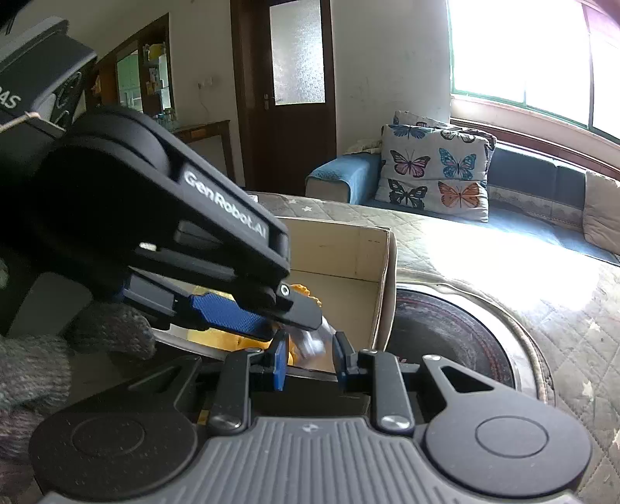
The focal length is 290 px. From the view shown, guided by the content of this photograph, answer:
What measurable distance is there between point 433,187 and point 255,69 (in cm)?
171.2

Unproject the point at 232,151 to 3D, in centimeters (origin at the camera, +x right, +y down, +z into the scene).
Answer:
(-64.2, -98.0, 220.6)

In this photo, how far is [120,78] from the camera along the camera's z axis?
257.4 centimetres

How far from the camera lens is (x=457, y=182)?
1.290 m

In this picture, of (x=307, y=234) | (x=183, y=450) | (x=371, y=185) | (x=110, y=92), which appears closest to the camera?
(x=183, y=450)

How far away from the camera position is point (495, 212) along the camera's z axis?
1.338 meters

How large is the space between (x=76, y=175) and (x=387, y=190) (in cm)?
150.7

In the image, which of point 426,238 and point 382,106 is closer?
point 426,238

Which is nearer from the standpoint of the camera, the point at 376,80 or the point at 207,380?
the point at 207,380

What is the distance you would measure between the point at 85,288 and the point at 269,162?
8.042ft

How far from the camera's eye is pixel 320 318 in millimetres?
147

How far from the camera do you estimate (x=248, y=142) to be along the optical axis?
2118 mm

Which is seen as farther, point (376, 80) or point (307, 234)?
point (376, 80)

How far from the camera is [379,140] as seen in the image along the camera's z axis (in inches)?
65.24

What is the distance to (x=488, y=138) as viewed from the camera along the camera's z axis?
122.5 cm

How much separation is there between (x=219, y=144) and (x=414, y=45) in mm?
1689

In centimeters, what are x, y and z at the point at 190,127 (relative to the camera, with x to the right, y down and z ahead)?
(-90.5, -107.7, 186.2)

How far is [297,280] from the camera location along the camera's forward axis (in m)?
0.330

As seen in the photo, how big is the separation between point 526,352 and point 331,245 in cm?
24.3

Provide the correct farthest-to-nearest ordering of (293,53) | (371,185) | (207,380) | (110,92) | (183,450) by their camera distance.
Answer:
(110,92) → (293,53) → (371,185) → (207,380) → (183,450)

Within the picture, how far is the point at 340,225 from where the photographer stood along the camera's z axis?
29.7cm

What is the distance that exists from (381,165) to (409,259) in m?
1.287

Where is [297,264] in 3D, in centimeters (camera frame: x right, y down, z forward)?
(-1.4, -0.5, 33.9)
